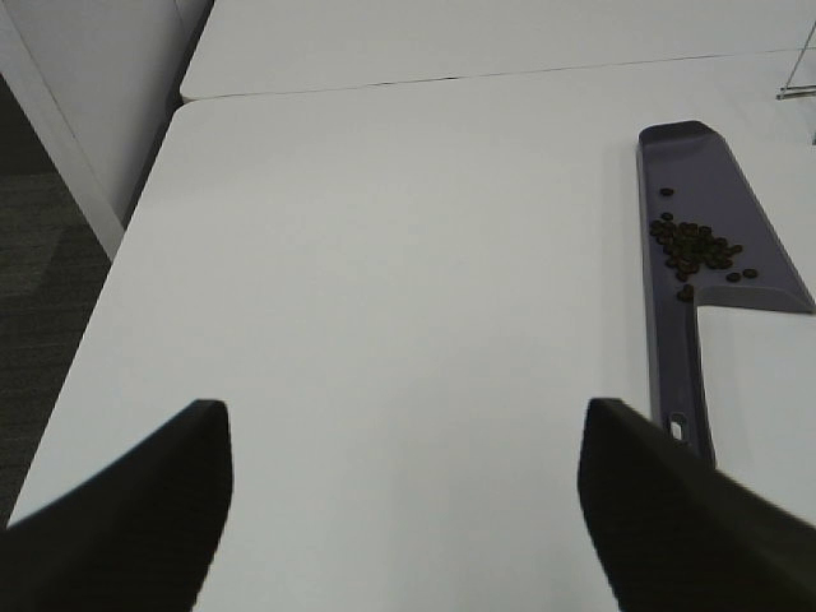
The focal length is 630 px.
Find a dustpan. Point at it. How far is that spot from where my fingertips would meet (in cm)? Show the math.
Where the fingertips would meet: pixel (405, 443), depth ≈ 12.1 cm
Dustpan: pixel (714, 204), depth ≈ 53.0 cm
Ahead = object depth − fingertip depth = 53.0 − 12.1 = 40.9 cm
Right of the fingertips ≈ 25.8 cm
Down from the fingertips ≈ -9.3 cm
Total distance = √(ahead² + right² + down²) = √(40.9² + 25.8² + (-9.3)²) = 49.2 cm
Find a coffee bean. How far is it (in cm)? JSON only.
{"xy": [695, 249], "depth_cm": 49.5}
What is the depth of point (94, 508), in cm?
8.0
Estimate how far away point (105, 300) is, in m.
0.506
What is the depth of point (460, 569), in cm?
35.7
